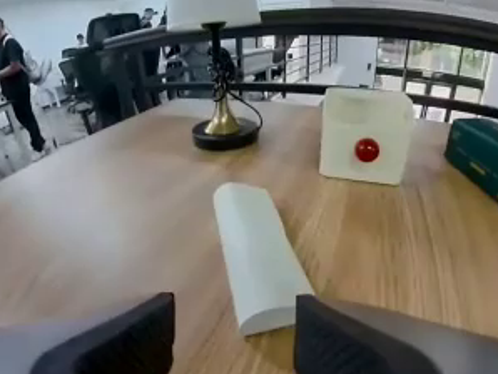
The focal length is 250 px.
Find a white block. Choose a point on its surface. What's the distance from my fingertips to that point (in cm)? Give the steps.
Where the fingertips would meet: pixel (213, 296), depth ≈ 10.7 cm
White block: pixel (256, 252), depth ≈ 20.2 cm
Forward = object depth − fingertip depth = 20.2 − 10.7 = 9.5 cm
Right of the fingertips ≈ 3.0 cm
Down from the fingertips ≈ 0.9 cm
Straight-line distance = √(forward² + right² + down²) = √(9.5² + 3.0² + 0.9²) = 10.0 cm
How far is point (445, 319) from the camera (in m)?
0.15
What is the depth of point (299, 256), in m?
0.23
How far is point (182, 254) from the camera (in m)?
0.24
